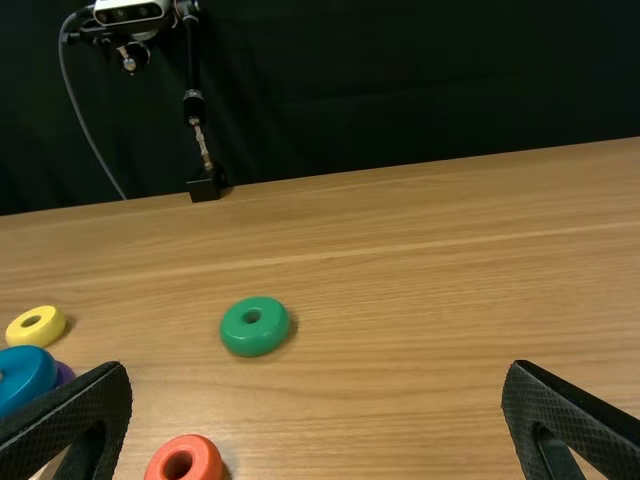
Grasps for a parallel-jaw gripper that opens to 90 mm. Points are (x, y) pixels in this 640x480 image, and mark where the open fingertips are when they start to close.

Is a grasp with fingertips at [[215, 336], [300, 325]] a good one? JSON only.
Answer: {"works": true}

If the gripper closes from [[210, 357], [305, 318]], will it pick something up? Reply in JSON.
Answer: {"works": true}

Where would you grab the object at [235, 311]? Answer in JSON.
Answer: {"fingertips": [[211, 347], [300, 316]]}

